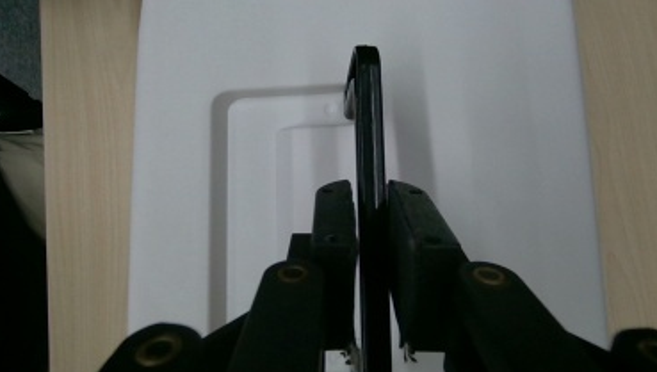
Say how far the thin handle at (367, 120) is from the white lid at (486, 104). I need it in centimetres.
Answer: ~6.5 cm
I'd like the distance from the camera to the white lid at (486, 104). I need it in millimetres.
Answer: 136 mm.
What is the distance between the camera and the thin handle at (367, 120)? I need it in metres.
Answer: That's 0.093 m.
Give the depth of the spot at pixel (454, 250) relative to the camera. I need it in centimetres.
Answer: I'd estimate 7.2 cm.
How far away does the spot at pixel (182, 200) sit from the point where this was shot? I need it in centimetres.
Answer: The camera is 14.5 cm from the spot at pixel (182, 200).
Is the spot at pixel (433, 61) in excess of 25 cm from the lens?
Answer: no
